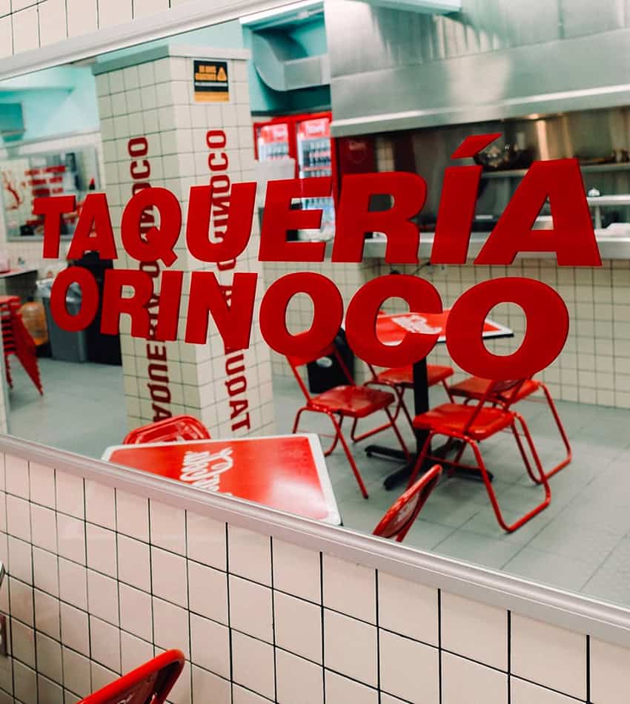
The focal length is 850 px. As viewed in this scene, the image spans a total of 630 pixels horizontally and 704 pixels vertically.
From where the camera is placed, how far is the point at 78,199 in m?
2.62

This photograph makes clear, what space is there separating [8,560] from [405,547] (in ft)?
5.50

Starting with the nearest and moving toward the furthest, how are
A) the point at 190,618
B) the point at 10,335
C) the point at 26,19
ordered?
1. the point at 190,618
2. the point at 26,19
3. the point at 10,335

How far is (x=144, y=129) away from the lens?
280 centimetres

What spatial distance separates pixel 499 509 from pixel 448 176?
1209 mm

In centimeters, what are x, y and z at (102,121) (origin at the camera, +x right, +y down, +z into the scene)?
(-75, -81, 298)

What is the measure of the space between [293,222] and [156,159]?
874 mm

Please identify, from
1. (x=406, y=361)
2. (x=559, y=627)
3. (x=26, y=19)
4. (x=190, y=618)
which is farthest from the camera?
(x=26, y=19)

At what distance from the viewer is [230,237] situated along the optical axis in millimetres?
2176

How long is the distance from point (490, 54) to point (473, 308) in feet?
1.72

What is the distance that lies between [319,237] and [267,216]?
6.3 inches

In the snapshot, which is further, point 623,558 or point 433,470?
point 433,470

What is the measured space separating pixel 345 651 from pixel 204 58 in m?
1.65

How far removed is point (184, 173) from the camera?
7.87 ft

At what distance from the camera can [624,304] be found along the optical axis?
1.68 meters

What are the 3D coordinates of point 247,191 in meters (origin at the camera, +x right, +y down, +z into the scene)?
(-0.17, -0.40, 2.12)

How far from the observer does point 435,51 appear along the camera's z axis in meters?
1.86

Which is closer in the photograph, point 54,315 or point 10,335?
point 54,315

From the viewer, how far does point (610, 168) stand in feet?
5.49

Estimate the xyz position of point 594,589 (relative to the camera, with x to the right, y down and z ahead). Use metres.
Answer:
(0.52, 0.44, 1.57)

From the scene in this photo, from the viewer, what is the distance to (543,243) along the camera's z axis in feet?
5.40

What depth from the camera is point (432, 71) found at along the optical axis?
6.29 ft

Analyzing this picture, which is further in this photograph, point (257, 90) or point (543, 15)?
point (257, 90)
